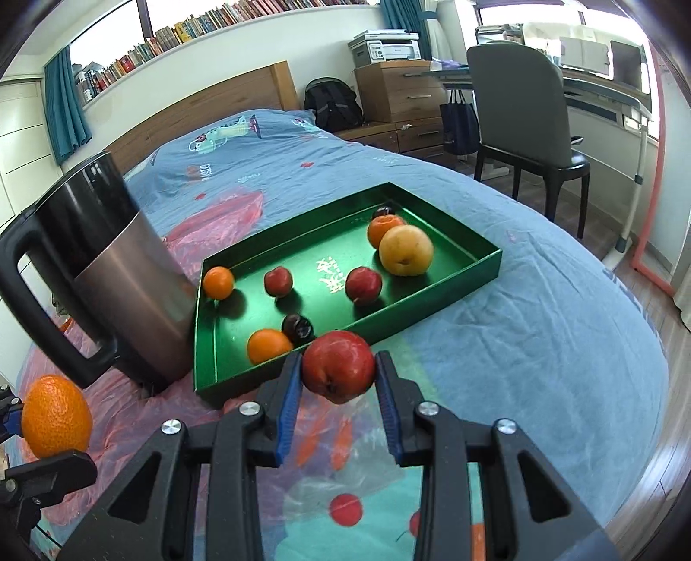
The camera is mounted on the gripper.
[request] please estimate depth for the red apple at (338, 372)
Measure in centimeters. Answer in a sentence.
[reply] The red apple at (338, 372) lies at roughly 10.2cm from the camera.
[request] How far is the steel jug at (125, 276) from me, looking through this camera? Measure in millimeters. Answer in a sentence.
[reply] From the viewpoint of this photo, the steel jug at (125, 276) is 178mm away.
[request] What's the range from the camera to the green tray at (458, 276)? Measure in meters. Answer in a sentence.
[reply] In this image, the depth of the green tray at (458, 276) is roughly 0.208m.
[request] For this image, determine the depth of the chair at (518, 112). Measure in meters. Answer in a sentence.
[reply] Seen from the camera, the chair at (518, 112) lies at a depth of 0.608m.
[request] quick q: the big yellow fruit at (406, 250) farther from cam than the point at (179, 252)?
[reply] No.
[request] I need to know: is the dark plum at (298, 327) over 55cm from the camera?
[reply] No.
